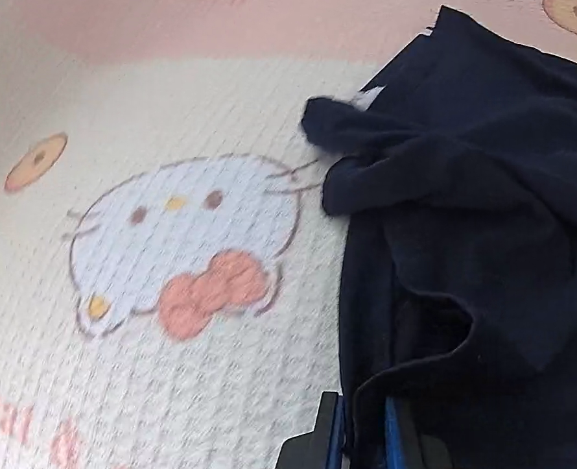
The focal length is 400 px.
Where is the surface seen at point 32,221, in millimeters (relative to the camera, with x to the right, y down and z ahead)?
(-178, -16, 235)

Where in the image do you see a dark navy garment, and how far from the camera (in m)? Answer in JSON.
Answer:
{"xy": [574, 271], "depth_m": 0.132}

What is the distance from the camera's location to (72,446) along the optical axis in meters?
0.14

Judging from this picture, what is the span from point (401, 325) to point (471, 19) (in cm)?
26.1

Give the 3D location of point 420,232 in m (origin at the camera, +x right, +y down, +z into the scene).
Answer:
(0.052, -0.001, 0.154)

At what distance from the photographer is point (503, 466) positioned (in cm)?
10.0

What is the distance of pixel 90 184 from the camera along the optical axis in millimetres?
243

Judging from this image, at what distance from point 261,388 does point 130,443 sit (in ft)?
0.20

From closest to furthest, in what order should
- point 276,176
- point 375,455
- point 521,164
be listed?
1. point 375,455
2. point 521,164
3. point 276,176

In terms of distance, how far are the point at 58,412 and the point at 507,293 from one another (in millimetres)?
199

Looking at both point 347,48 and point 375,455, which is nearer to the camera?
point 375,455

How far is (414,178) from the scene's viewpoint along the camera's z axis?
15.9 cm

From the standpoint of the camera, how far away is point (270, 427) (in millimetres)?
130

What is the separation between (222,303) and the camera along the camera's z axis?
0.17m

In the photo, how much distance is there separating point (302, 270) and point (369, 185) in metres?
0.05

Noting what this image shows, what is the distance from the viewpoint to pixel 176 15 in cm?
37.1

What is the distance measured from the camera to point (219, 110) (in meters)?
0.26

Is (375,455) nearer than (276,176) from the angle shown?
Yes
